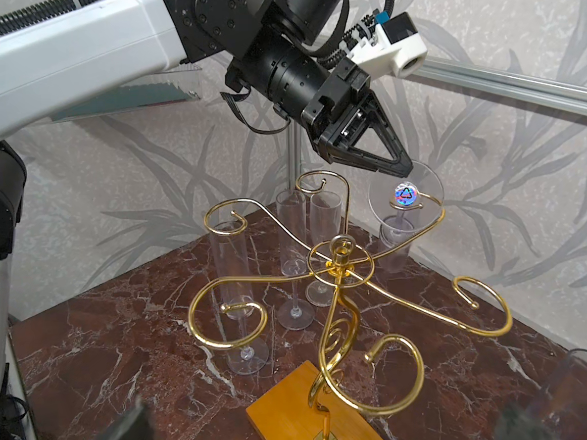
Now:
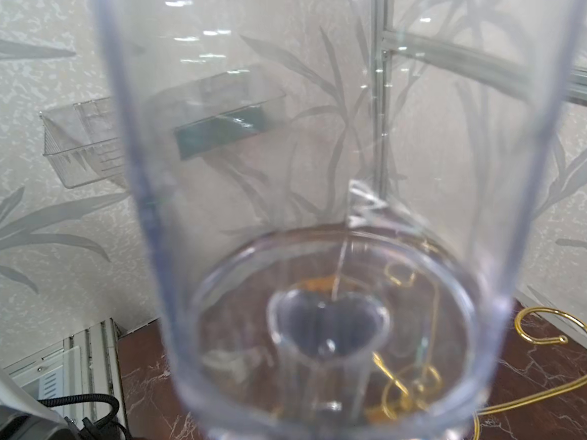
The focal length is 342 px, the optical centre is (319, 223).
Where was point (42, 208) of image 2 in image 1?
out of view
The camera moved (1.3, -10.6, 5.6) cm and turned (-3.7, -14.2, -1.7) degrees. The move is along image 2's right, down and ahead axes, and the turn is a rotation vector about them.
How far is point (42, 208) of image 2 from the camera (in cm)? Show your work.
Match in image 1: out of view, so can't triangulate
Estimated depth: about 58.1 cm
